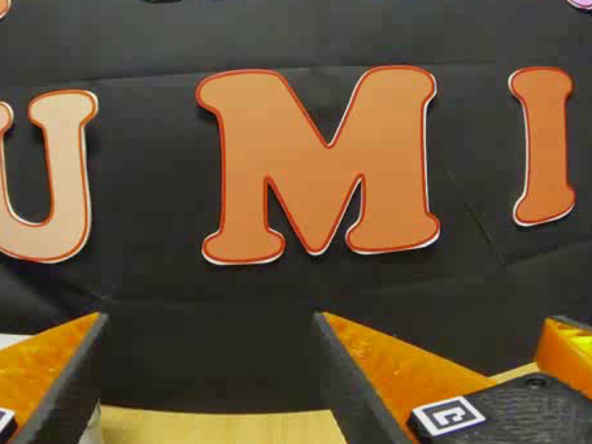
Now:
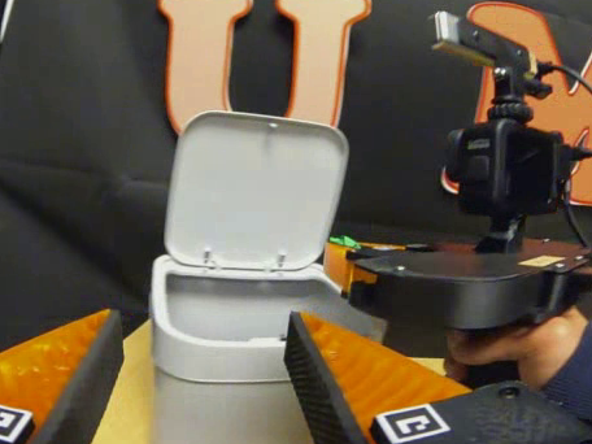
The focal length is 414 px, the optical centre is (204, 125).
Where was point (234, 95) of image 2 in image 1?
[12, 199]
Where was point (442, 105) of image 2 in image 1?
[192, 184]
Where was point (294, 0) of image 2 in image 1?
[40, 110]
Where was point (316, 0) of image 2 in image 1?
[56, 107]
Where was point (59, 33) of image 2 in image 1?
out of view
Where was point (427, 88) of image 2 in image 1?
[169, 170]
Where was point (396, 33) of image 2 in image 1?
[136, 123]
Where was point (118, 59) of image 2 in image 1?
out of view
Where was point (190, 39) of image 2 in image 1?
out of view
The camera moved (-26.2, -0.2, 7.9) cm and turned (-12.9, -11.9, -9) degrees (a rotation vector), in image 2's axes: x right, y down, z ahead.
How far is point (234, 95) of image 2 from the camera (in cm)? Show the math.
In image 1: (12, 199)
Lens distortion: too large to triangulate
Depth by eye ≈ 70.0 cm
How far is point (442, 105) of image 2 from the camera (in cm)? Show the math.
In image 1: (192, 184)
Lens distortion: too large to triangulate
Depth by eye ≈ 56.1 cm
